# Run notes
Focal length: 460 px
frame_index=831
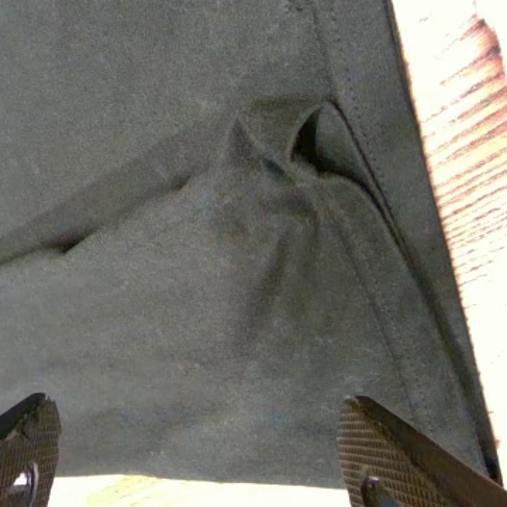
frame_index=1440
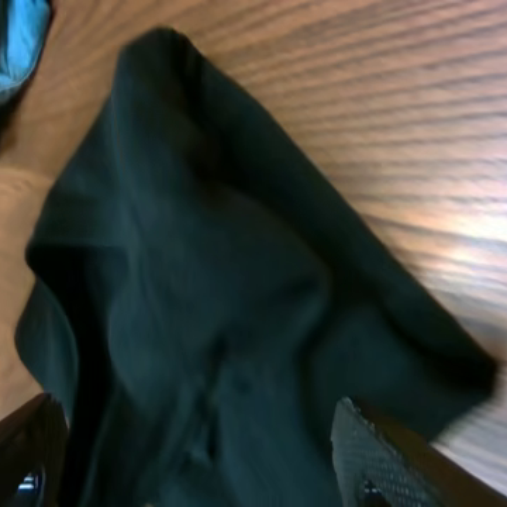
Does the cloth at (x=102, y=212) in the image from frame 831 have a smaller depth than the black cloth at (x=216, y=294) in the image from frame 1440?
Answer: Yes.
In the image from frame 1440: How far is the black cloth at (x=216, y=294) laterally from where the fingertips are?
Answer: Right by 0.8 cm.
